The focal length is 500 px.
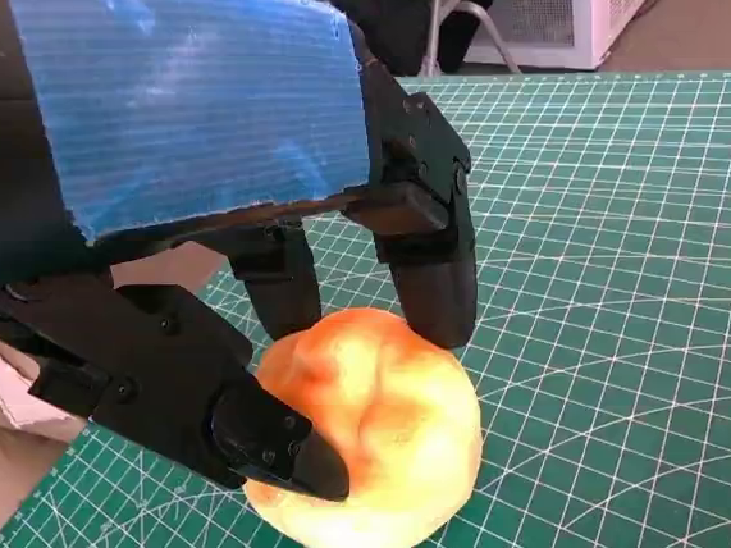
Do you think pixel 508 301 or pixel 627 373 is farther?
pixel 508 301

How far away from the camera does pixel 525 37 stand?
1.55 metres

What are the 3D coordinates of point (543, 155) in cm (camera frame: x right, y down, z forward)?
(8.6, -5.7, 24.4)

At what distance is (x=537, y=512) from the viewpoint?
14.3 centimetres

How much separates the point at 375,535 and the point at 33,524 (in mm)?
157

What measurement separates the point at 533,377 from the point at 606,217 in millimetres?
80

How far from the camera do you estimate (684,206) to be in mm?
198

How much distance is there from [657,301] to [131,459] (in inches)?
8.25

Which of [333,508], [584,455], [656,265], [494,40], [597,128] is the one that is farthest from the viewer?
[494,40]

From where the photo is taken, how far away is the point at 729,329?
161mm

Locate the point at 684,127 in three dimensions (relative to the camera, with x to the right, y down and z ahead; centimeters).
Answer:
(14.2, -6.5, 22.6)

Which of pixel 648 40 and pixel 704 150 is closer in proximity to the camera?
pixel 704 150

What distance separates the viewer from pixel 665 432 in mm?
146

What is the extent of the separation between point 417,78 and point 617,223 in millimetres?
182

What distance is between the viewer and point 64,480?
204mm

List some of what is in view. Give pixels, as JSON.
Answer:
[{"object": "bun", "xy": [385, 448]}]

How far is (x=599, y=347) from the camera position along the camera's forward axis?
170 mm

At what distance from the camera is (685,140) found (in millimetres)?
220
